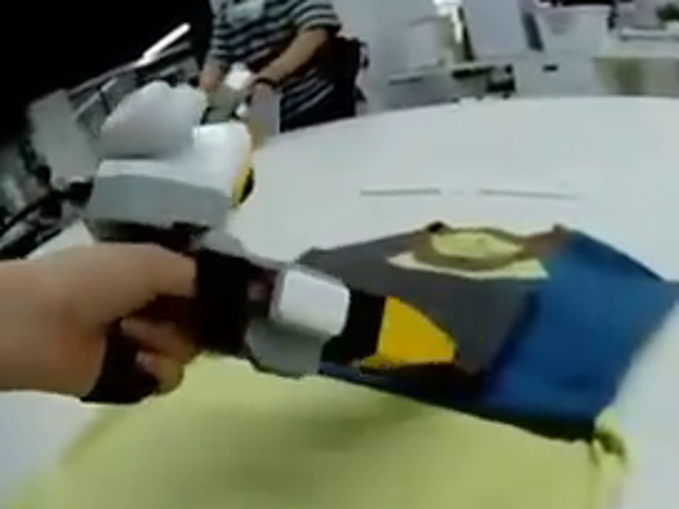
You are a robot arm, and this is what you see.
Q1. Pick the nearer of the spot at 270,220 and the spot at 605,495. Tell me briefly.
A1. The closer one is the spot at 605,495.

Q2. Pick the nearer of the spot at 595,422 and the spot at 81,500. Tell me briefly.
A2. The closer one is the spot at 595,422.

Q3. Depth estimate for the spot at 450,500, please. Roughly is fine. Tell me briefly.
A3. About 0.20 metres from the camera.

